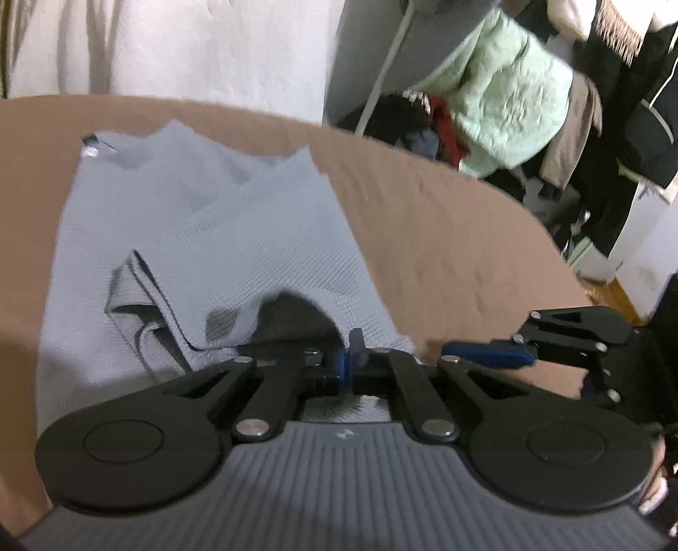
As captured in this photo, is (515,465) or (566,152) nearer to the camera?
(515,465)

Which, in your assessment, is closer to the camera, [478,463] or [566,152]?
[478,463]

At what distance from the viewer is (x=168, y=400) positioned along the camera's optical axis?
0.069 m

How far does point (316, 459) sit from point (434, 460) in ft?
0.080

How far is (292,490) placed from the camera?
4.9cm

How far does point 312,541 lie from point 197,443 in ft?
0.109

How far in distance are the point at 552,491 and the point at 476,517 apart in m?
0.016

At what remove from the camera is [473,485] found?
4.7cm

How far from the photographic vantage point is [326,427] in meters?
0.067

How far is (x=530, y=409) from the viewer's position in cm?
6.5

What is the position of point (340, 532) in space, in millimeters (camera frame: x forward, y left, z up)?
(40, 1, -41)

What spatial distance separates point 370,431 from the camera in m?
0.066

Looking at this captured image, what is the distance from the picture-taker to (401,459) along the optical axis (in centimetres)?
5.7

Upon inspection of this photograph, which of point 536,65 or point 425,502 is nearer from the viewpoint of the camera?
point 425,502

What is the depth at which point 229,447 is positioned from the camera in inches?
2.36

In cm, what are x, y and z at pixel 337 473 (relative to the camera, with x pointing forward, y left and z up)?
(5.3, 0.1, -3.7)

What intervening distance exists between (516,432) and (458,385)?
25mm
